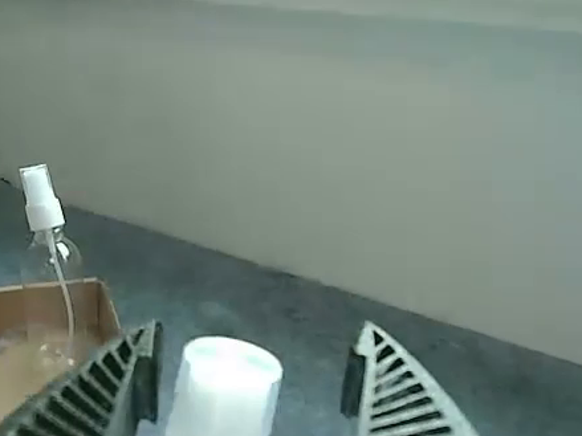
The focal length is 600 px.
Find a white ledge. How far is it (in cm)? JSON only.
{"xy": [491, 0], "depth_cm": 38.2}
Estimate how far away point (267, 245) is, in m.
0.584
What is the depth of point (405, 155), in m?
0.480
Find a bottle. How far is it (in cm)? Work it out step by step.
Location: (52, 265)
Edge pixels: (21, 271), (80, 267)
Size in pixels = sqrt((80 - 21)^2 + (271 - 267)^2) = 59 px
Physical size: about 3.9 cm
Distance from the camera = focal length * physical size / size in pixels = 600 * 3.9 / 59 = 39.7 cm
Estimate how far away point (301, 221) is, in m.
0.554
